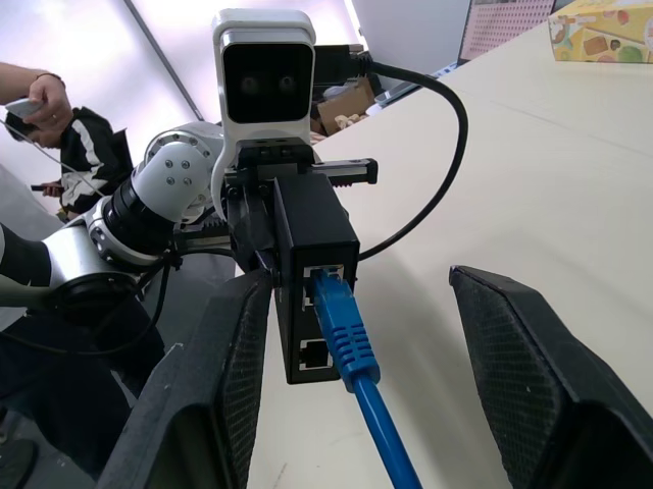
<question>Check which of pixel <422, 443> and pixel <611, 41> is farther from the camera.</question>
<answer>Pixel <611, 41></answer>
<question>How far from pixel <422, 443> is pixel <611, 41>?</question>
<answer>562 millimetres</answer>
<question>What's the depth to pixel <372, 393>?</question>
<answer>92 millimetres</answer>
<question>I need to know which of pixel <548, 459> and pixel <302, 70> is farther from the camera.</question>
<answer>Pixel <302, 70></answer>
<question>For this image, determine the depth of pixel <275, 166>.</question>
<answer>183 millimetres</answer>
